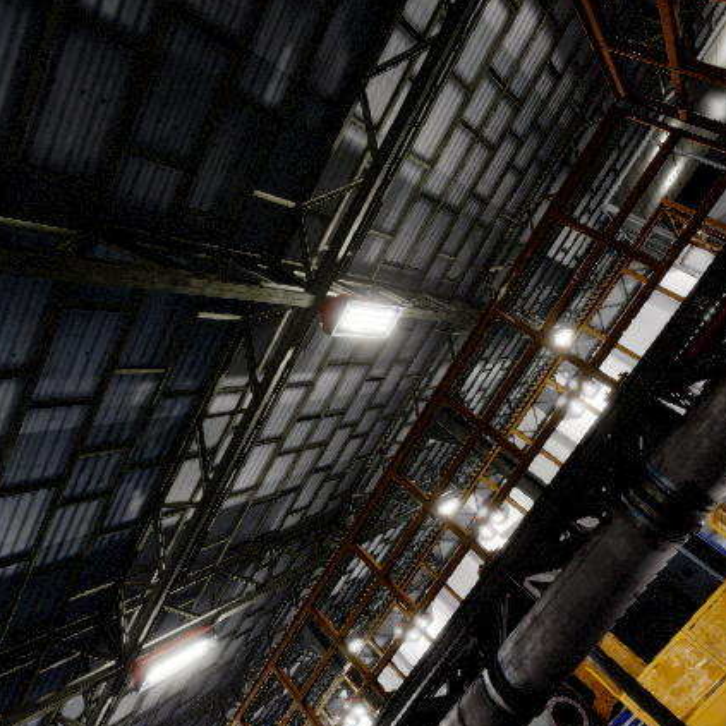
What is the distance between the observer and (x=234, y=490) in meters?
11.6

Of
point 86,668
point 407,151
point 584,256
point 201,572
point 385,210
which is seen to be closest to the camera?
point 407,151

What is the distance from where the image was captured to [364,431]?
1489 cm

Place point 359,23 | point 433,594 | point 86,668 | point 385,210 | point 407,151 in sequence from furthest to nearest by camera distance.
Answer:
point 86,668 → point 385,210 → point 407,151 → point 359,23 → point 433,594

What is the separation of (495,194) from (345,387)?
5502mm

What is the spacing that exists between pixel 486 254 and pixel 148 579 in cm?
1062

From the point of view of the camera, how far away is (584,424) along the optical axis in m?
27.5

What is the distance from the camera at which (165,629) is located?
1308 cm

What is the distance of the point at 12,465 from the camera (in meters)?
6.95

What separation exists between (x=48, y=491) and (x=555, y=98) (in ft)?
39.7

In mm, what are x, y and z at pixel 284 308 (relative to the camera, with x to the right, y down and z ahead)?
(-1169, -827, 7932)

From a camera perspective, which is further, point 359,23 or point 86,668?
point 86,668

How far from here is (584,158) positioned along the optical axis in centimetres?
476

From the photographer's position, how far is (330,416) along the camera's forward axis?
12645mm

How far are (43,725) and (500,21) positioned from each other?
627 inches

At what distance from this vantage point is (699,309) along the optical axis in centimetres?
434

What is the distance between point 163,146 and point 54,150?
1.16 meters

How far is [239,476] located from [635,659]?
998cm

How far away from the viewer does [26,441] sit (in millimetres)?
6880

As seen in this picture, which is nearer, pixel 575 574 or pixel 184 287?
pixel 575 574

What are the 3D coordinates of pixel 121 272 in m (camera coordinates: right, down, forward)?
(-2.28, -0.87, 5.00)

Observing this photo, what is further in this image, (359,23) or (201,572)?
(201,572)

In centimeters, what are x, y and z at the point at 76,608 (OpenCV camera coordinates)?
(-513, 433, 990)
